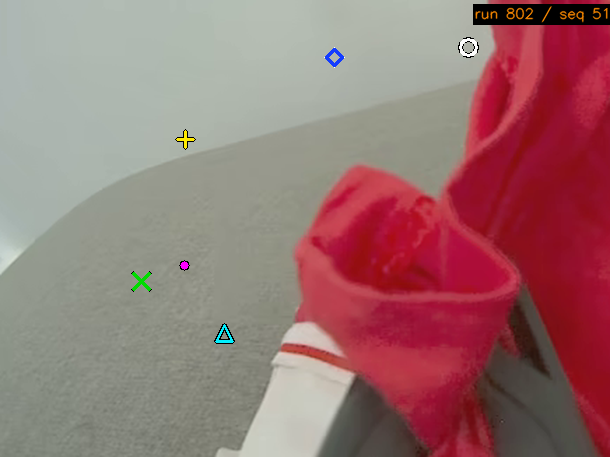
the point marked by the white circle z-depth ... 57.9 centimetres
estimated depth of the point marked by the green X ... 45.4 centimetres
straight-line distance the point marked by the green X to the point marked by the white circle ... 32.4 centimetres
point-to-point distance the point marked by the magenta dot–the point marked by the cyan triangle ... 10.7 centimetres
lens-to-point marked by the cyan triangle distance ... 33.3 centimetres
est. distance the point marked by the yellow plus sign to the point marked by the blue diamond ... 23.8 centimetres
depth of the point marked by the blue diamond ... 65.4 centimetres
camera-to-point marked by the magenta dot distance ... 43.2 centimetres
